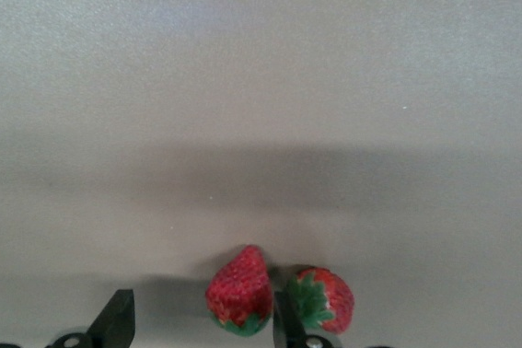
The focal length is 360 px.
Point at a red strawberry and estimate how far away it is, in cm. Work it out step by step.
Pixel: (238, 294)
Edge pixels: (217, 323), (267, 273)
Apparent span = sqrt((267 - 217)^2 + (323 - 273)^2) = 71 px
Real span ≈ 3.1 cm
Distance = focal length * real span / apparent span = 360 * 3.1 / 71 = 15.7 cm
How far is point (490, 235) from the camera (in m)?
0.182
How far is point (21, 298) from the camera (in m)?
0.172
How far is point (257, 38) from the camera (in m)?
0.153
